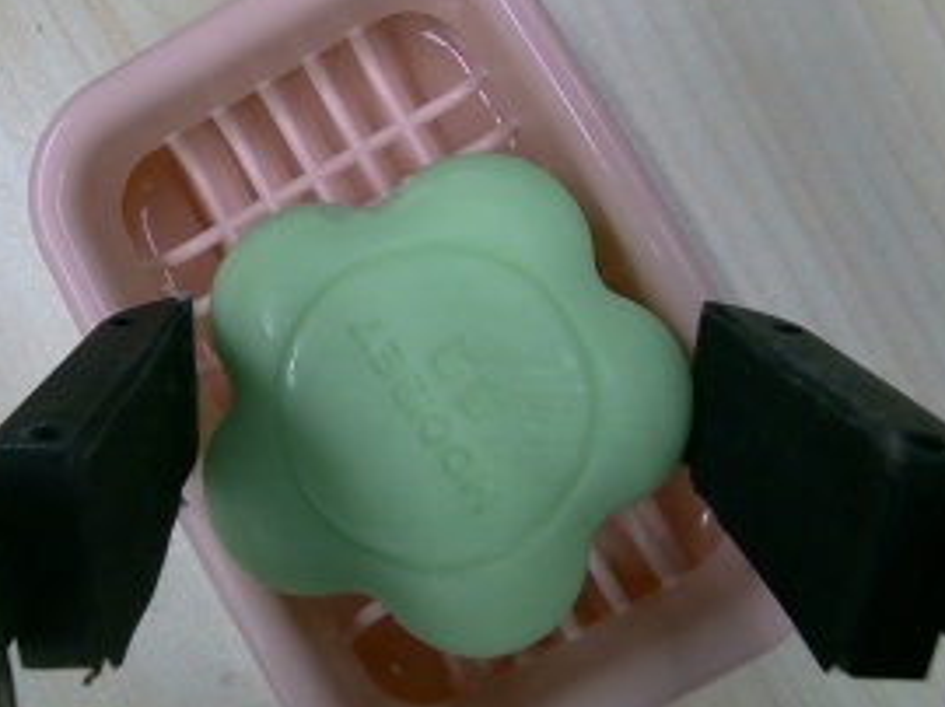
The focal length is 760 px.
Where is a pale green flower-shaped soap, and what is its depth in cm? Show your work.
Pixel: (456, 418)
Opposite edges: (281, 588), (571, 201)
Apparent size = √((571 - 281)² + (588 - 201)²) = 484 px
Actual size ≈ 6.0 cm
Distance = focal length · actual size / apparent size = 760 · 6.0 / 484 = 9.4 cm
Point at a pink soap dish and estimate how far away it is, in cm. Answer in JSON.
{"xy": [386, 61], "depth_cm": 12.7}
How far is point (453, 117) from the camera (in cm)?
12.7
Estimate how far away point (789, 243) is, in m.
0.138
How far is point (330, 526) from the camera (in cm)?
9.2
